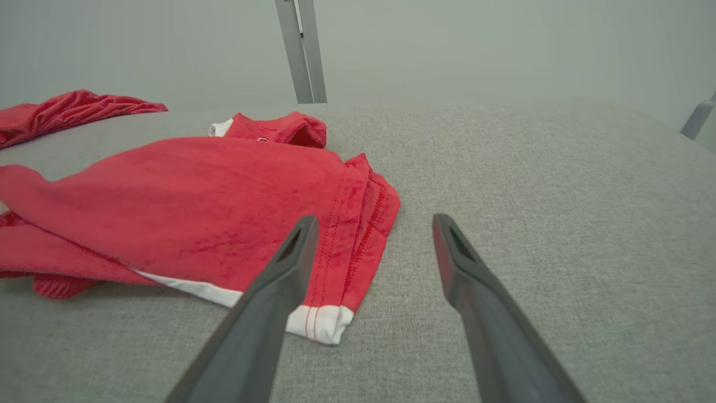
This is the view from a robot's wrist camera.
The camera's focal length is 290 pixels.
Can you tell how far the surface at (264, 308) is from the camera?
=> About 2.8 in.
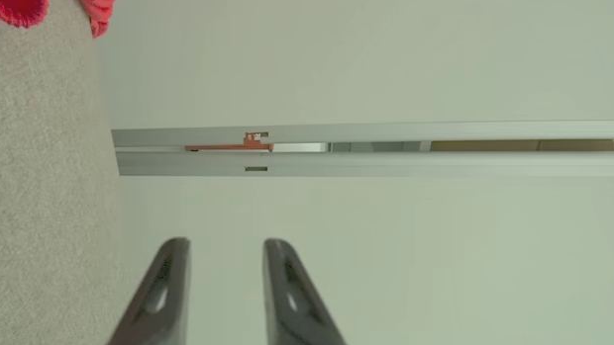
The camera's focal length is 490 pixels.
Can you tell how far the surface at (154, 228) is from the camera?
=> About 31.2 in.
